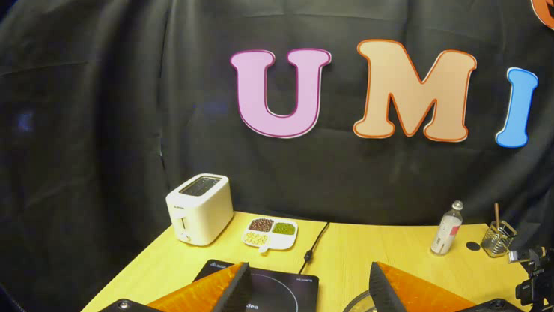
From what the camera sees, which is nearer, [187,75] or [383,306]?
[383,306]

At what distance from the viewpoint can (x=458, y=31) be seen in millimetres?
439

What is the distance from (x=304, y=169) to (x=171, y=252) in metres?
0.494

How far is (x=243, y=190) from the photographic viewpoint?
2.752 feet

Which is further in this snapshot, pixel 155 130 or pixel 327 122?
pixel 155 130

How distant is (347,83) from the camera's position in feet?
1.974

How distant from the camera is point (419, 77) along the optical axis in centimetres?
52.8

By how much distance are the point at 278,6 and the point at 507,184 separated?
1.014 m

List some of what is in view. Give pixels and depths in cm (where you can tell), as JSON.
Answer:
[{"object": "white toaster", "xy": [199, 209], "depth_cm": 58.5}, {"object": "cable", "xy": [308, 255]}]

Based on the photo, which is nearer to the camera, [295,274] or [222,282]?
[222,282]

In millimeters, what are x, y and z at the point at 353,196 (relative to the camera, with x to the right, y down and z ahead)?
(243, 147, 727)

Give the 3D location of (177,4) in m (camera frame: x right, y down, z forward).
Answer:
(-0.414, -0.650, 0.688)

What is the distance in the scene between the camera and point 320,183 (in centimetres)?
74.1

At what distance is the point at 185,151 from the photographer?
2.749 ft

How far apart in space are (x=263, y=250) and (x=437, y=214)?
1.959ft

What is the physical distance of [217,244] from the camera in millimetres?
637

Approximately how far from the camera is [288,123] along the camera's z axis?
694mm

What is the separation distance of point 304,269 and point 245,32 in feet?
2.568
